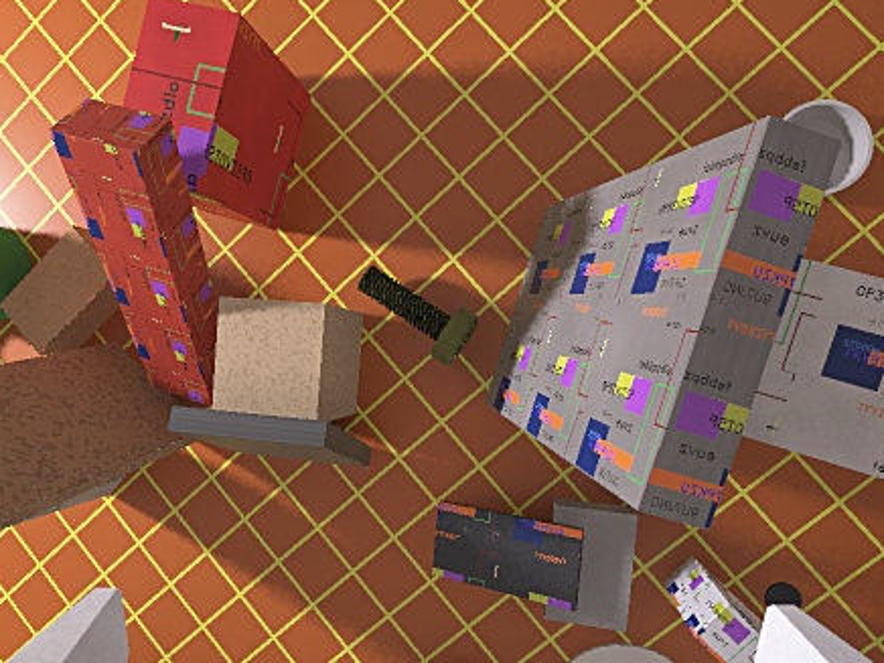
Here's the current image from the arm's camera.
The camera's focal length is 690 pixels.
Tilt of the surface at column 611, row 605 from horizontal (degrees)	0°
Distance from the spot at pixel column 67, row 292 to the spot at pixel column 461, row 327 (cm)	27.6 centimeters
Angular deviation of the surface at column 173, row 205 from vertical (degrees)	0°
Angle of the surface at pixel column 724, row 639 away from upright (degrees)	90°
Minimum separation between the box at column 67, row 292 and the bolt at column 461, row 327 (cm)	16.8 centimeters
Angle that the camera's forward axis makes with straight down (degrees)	8°
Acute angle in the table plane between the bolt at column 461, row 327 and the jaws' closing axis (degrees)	32°
